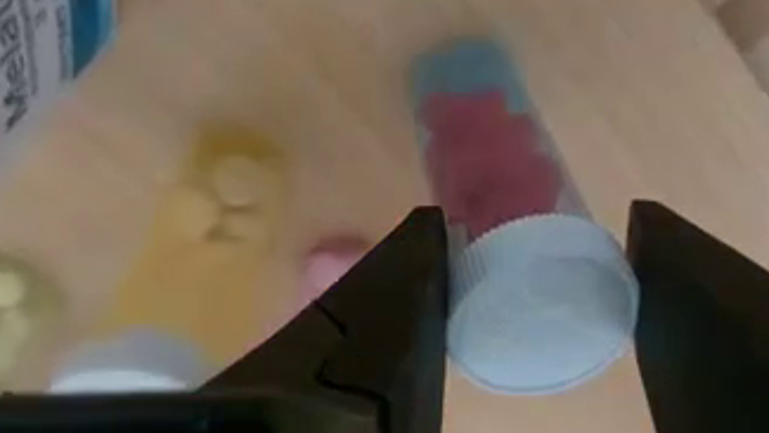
required jaw opening for the white cap at <543, 280> (centimeters): 2.3
